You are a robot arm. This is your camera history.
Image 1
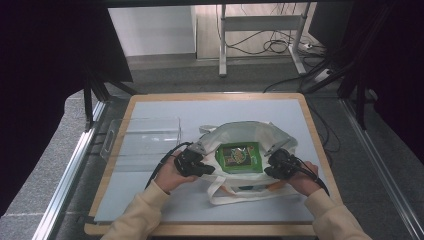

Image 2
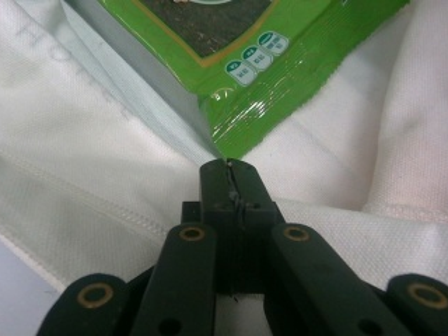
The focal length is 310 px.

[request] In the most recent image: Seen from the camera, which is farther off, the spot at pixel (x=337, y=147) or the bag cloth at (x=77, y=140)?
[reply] Comparing the bag cloth at (x=77, y=140) and the spot at pixel (x=337, y=147), the more distant object is the spot at pixel (x=337, y=147).
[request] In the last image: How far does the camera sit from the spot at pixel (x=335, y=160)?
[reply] Along the camera's viewing axis, the spot at pixel (x=335, y=160) is 140 mm out.
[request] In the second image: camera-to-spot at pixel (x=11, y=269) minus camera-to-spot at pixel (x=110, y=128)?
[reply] Seen from the camera, the spot at pixel (x=11, y=269) lies further off than the spot at pixel (x=110, y=128) by about 28 mm.
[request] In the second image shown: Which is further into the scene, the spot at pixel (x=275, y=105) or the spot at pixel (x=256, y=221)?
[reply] Depth comparison of the spot at pixel (x=275, y=105) and the spot at pixel (x=256, y=221): the farther is the spot at pixel (x=275, y=105).
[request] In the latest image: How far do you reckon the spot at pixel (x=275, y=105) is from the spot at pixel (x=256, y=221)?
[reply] The actual distance between the spot at pixel (x=275, y=105) and the spot at pixel (x=256, y=221) is close to 74 mm.
